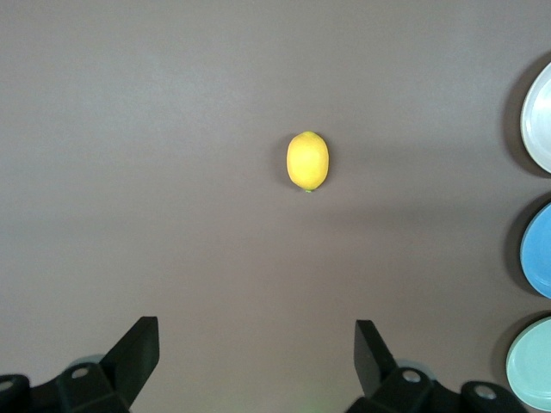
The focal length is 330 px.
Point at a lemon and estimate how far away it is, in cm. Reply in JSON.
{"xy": [306, 152], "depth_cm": 47.6}
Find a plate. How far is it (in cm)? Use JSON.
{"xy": [529, 357], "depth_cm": 59.7}
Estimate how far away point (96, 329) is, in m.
0.623
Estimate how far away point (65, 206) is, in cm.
56.6
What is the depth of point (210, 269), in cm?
58.7
